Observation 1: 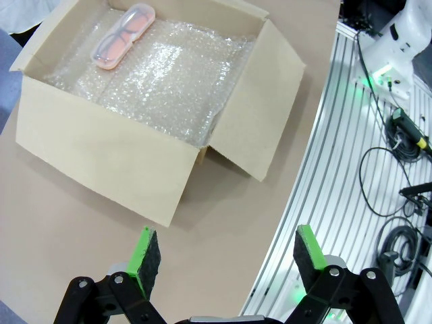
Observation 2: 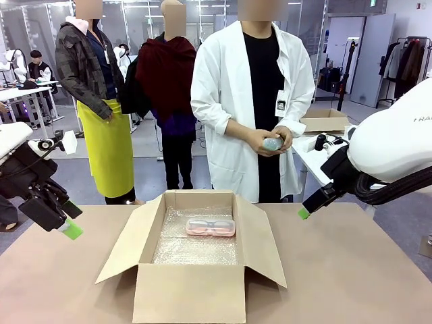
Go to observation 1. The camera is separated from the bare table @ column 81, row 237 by 0.37 metres.
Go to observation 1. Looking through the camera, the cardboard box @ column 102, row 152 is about 0.33 metres away.
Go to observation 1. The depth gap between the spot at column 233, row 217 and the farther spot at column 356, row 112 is 0.22 metres.
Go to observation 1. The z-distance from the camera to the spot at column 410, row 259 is 0.54 metres.
